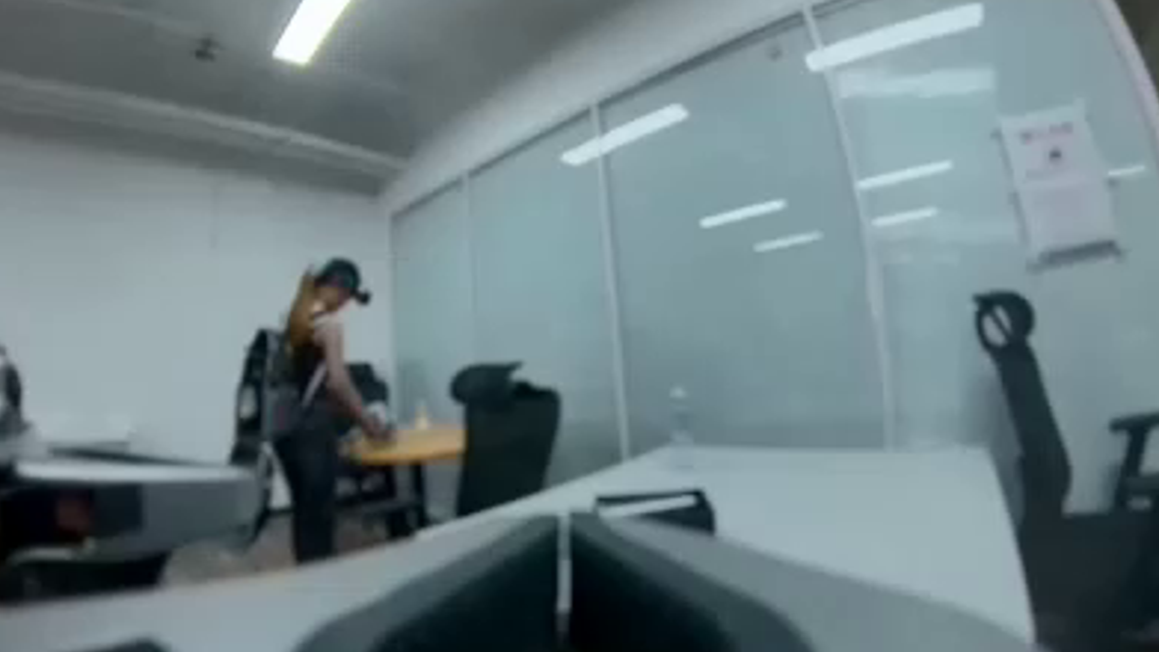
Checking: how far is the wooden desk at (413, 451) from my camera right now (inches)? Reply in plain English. Roughly 71.2 inches.
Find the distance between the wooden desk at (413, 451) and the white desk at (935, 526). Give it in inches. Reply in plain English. It comes to 71.0 inches.
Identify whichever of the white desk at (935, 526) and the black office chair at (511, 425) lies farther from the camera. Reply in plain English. It's the black office chair.
